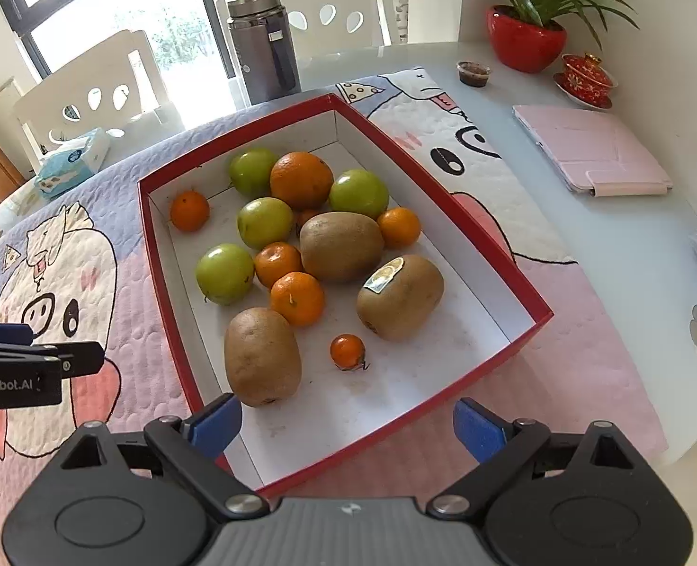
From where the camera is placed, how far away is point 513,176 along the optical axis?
329 millimetres

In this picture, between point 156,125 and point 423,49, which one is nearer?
point 156,125

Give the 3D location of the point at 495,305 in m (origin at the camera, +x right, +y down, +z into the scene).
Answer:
(0.109, 0.015, 0.245)

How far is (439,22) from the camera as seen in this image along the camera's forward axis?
609 mm

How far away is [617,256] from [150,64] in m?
0.833

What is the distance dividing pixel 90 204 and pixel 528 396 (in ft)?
1.763

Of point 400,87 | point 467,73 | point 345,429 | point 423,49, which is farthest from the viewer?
point 423,49

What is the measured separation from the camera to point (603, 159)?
37.2 cm

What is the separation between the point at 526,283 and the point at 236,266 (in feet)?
0.671

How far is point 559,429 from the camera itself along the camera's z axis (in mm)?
206

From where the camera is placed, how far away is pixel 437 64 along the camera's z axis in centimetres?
52.5

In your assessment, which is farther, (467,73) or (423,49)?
(423,49)

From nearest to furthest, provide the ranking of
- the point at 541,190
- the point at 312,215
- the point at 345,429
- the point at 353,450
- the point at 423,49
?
the point at 353,450
the point at 345,429
the point at 312,215
the point at 541,190
the point at 423,49

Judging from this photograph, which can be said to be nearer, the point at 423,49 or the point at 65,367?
the point at 65,367

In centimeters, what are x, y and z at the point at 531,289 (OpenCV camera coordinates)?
(11.4, 0.2, 20.1)

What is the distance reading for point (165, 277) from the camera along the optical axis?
0.246m

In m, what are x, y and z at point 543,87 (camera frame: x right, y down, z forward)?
(0.344, -0.358, 0.490)

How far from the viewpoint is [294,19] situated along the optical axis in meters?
0.567

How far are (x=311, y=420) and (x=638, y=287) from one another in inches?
13.97

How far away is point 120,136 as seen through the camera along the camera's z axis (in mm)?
506

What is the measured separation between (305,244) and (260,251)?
49 millimetres

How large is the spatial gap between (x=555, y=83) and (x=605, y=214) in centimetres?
34.2

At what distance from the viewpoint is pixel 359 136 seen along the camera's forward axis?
32.6 cm
